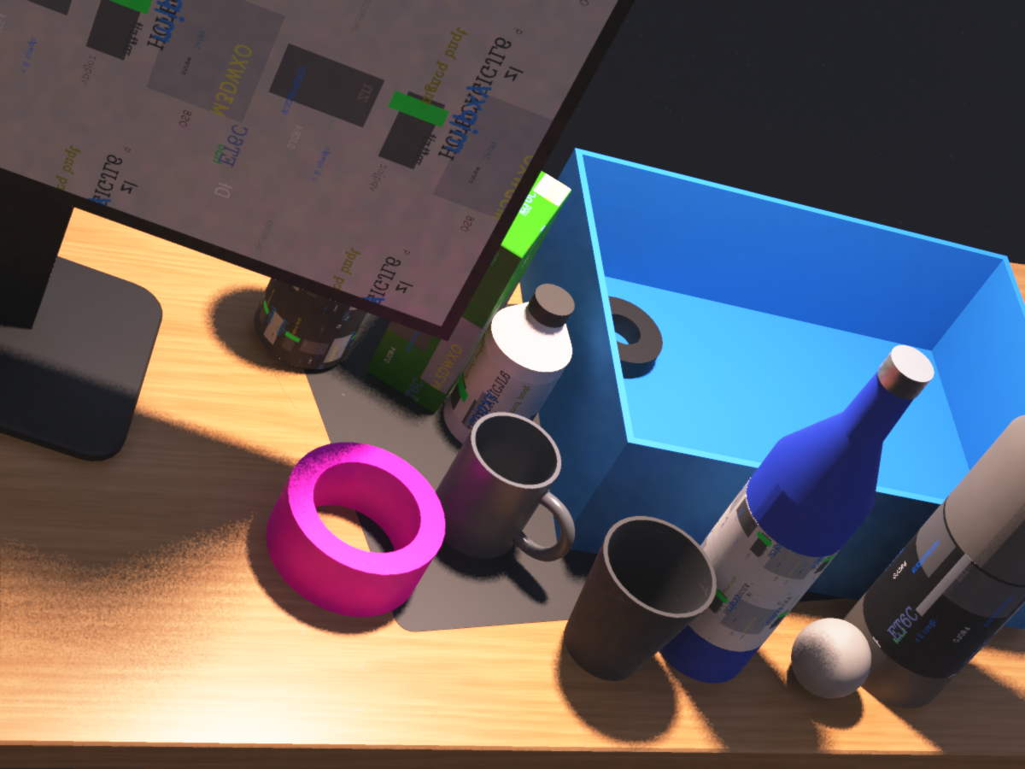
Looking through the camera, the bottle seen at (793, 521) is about one hundred thirty-five centimetres away.
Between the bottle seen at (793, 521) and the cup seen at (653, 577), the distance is thirteen centimetres.
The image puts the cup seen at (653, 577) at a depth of one hundred forty-four centimetres.
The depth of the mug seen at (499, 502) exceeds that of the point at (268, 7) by twenty centimetres.
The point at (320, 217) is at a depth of one hundred thirty-two centimetres.
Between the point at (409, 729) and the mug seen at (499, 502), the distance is seventeen centimetres.
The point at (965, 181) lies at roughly three hundred sixty-one centimetres from the camera.
